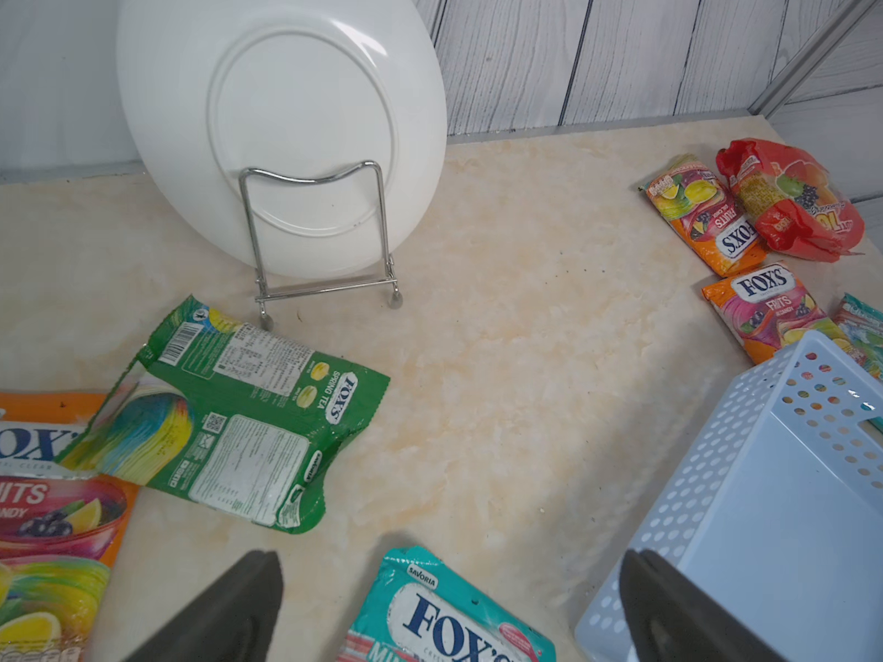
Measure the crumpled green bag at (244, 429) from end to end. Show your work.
Actual size ≈ 15.3 cm
Edges: (119, 378), (330, 464)
Size in pixels = √((330 − 119)² + (464 − 378)²) = 228 px
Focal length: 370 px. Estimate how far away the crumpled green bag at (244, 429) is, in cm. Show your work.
Distance from the camera = focal length × actual size ÷ size in pixels = 370 × 15.3 ÷ 228 = 24.8 cm
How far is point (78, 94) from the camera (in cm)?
30.6
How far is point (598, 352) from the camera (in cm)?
36.7
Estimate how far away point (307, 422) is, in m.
0.272
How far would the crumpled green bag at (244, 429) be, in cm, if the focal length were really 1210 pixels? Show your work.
Distance from the camera = focal length × actual size ÷ size in pixels = 1210 × 15.3 ÷ 228 = 81.2 cm
